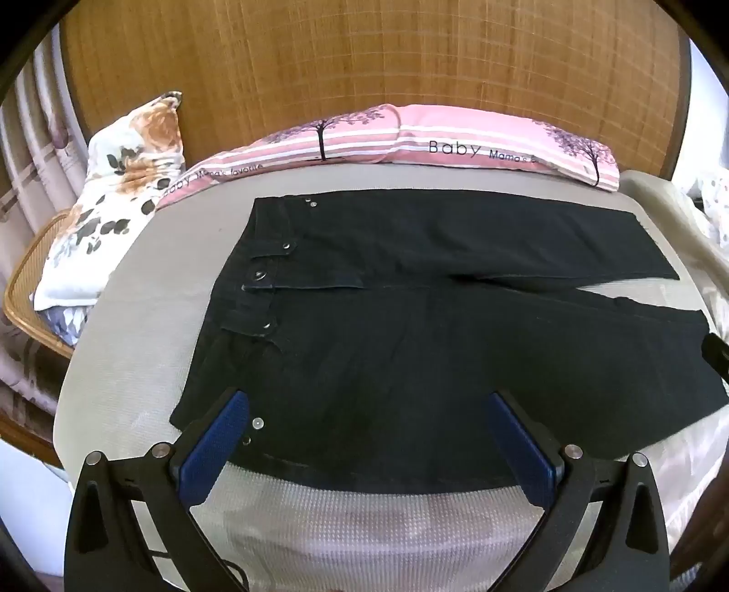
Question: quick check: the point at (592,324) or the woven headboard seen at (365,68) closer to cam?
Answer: the point at (592,324)

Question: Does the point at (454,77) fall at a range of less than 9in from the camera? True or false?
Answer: false

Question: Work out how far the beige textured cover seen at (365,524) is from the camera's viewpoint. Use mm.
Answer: approximately 159mm

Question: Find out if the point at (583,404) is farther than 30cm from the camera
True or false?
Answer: false

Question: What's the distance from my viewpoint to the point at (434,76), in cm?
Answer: approximately 44.7cm

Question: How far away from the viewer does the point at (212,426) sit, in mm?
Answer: approximately 78mm

